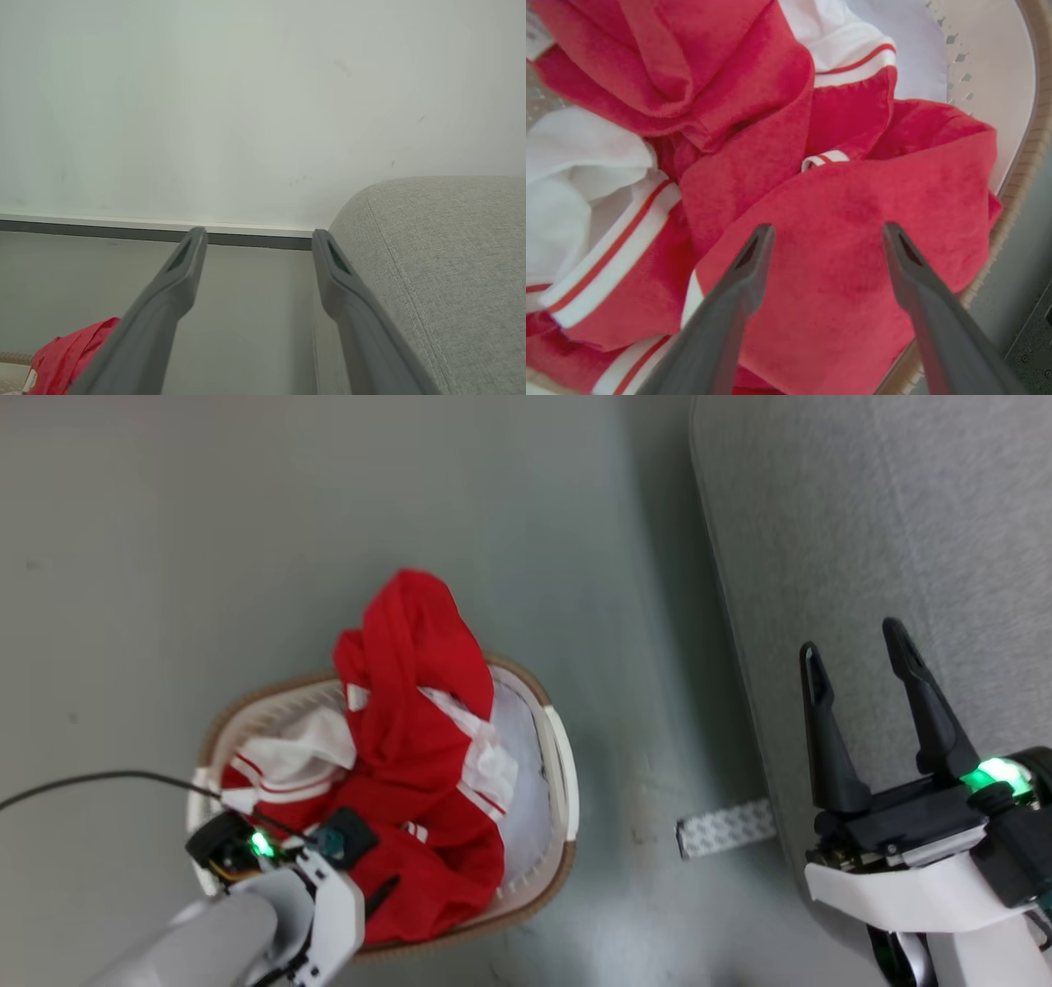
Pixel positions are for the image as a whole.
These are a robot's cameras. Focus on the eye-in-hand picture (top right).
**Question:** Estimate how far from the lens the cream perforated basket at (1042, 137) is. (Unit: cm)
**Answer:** 11.4 centimetres

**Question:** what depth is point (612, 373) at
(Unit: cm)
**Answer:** 12.9 centimetres

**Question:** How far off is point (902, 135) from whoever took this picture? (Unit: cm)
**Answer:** 14.4 centimetres

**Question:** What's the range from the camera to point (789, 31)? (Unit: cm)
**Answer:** 14.5 centimetres

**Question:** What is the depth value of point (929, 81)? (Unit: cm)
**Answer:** 18.7 centimetres

